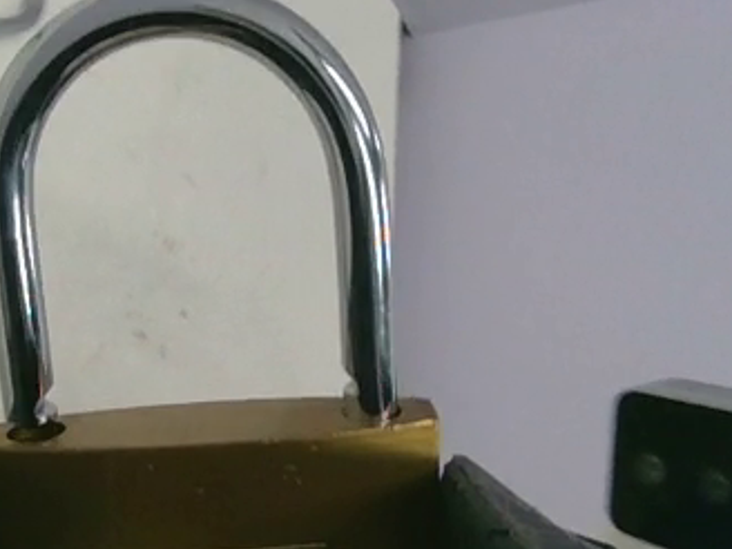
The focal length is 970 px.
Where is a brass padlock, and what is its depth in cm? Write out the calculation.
Pixel: (204, 527)
Opposite edges: (1, 361), (391, 361)
Size in the image = 391 - 1 = 390 px
Actual size ≈ 5.5 cm
Depth = focal length × actual size / size in the image = 970 × 5.5 / 390 = 13.7 cm
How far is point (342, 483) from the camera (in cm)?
13.5
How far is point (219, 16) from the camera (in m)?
0.123
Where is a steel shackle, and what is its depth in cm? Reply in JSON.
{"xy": [197, 7], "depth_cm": 12.3}
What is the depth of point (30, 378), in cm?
13.7
